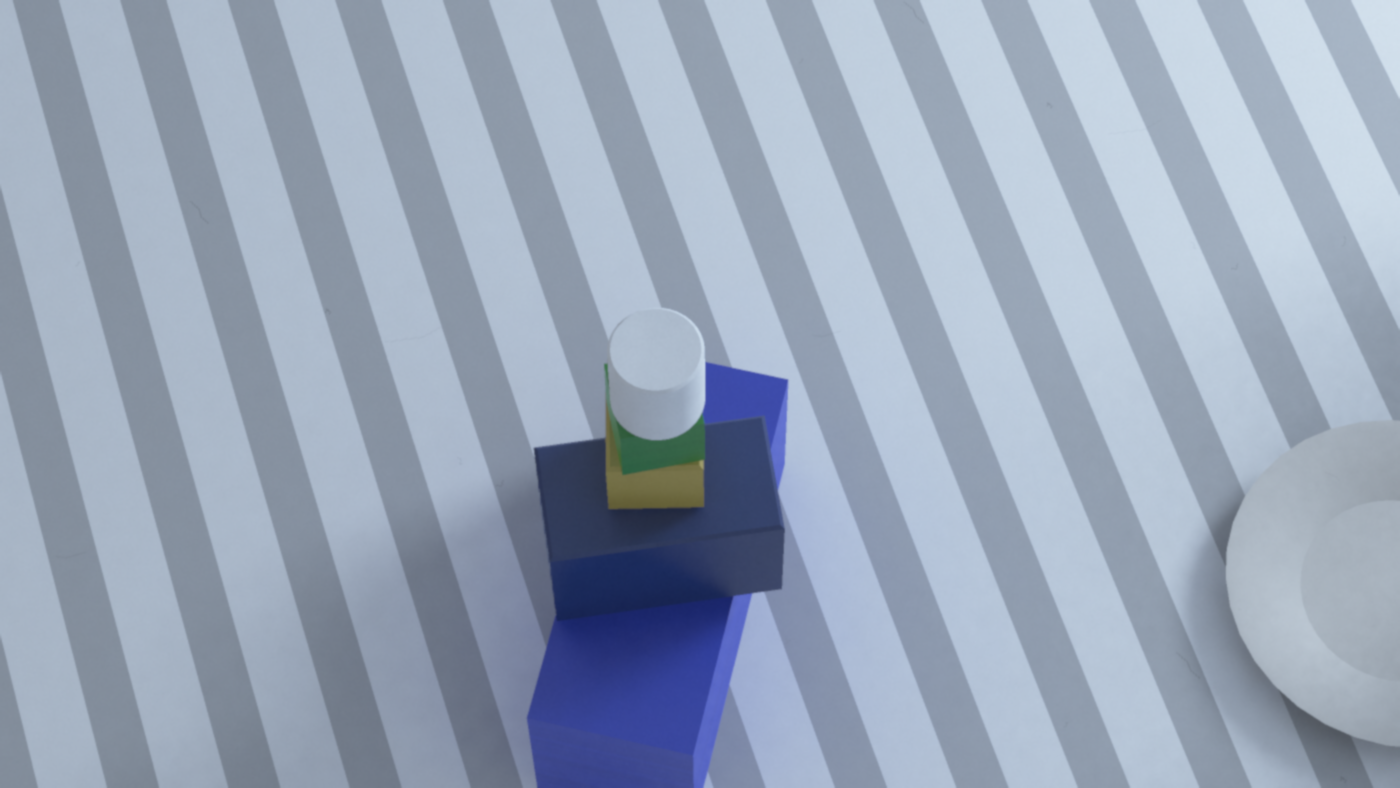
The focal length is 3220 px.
Let me know the depth of the block at [662, 540].
A: 1.2 m
B: 1.9 m
C: 3.2 m
Answer: A
What's the camera depth reading for pixel [1252, 205]?
A: 0.8 m
B: 2.4 m
C: 1.4 m
D: 0.5 m
Answer: C
I want to know how far pixel [656, 505] is from the camera.
A: 1.2 m
B: 0.6 m
C: 0.3 m
Answer: A
